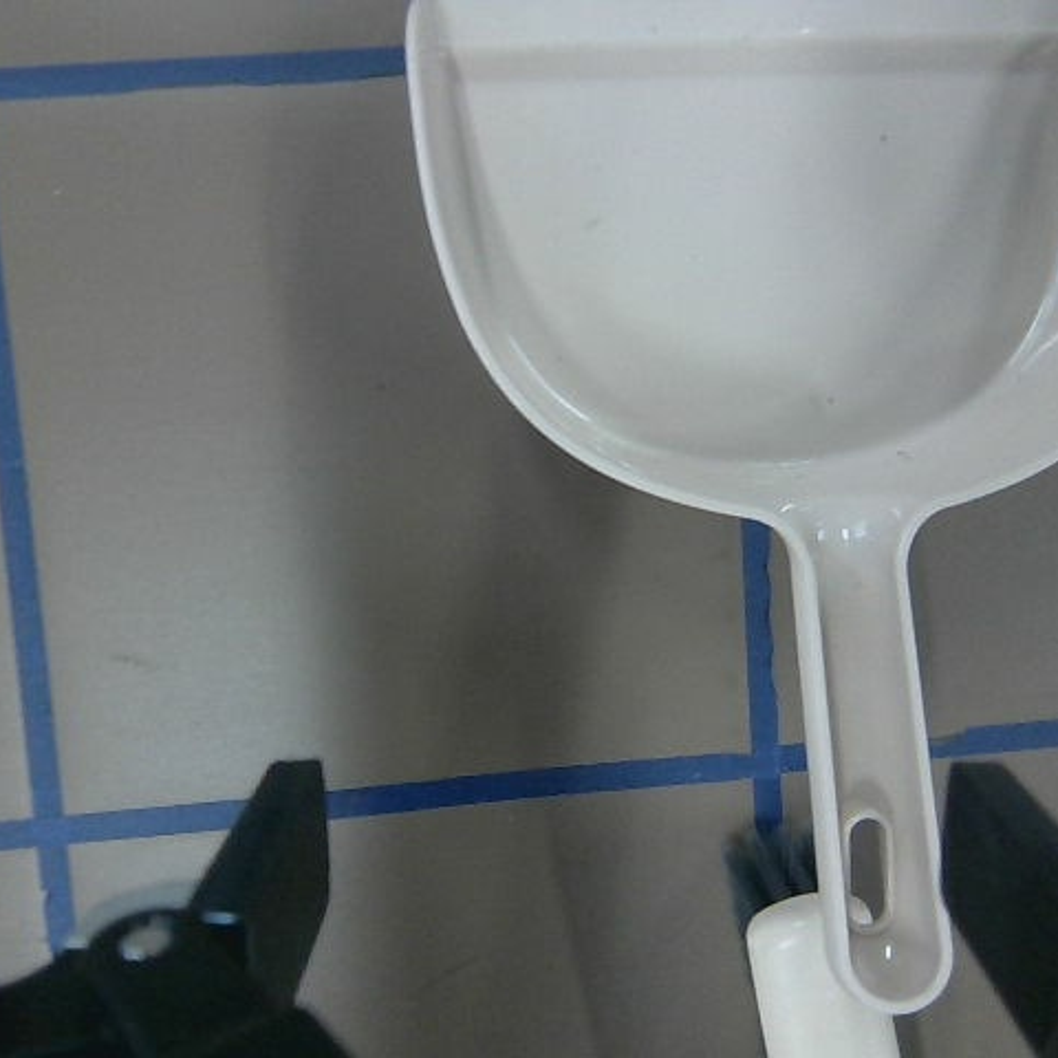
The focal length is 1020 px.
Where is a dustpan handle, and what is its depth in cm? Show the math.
Position in the image: (849, 556)
Edge pixels: (844, 506), (904, 1009)
Span in pixels = √((904 - 844)² + (1009 - 506)²) = 507 px
True span ≈ 13.1 cm
Depth = focal length · true span / span in pixels = 1020 · 13.1 / 507 = 26.4 cm
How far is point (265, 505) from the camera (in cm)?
32.3
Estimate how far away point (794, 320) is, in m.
0.321
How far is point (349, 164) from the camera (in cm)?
31.7
